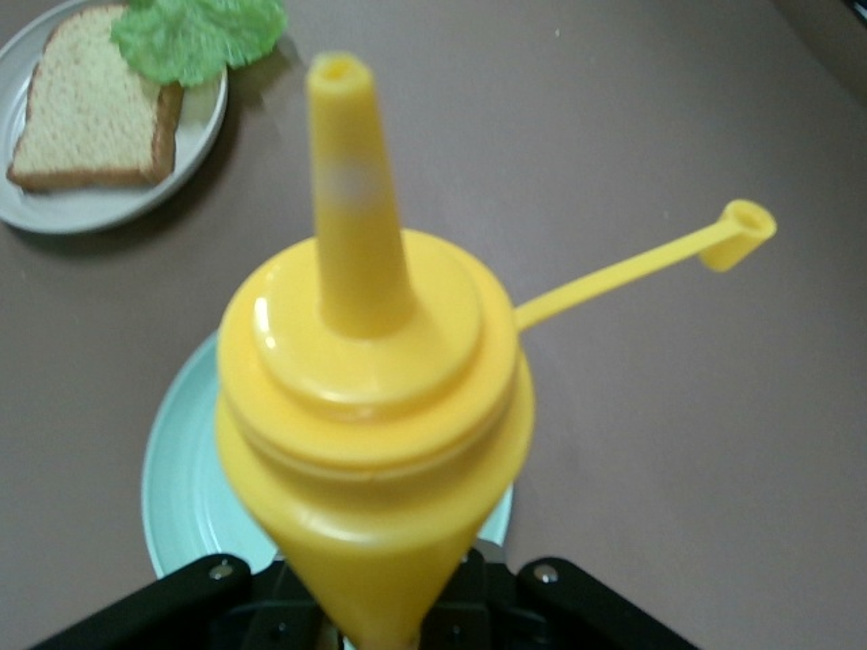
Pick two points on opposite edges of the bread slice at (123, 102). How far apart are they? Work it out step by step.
Real size ~ 11.3 cm
Opposite edges: (28, 91), (179, 110)
Apparent size = sqrt((179 - 28)**2 + (110 - 91)**2) = 152 px
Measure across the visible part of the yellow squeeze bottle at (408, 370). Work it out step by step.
Real size ~ 5.3 cm
Opposite edges: (228, 308), (533, 414)
Apparent size = sqrt((533 - 228)**2 + (414 - 308)**2) = 323 px
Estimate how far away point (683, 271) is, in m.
0.298
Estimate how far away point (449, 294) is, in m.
0.078
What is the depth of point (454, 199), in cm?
33.2
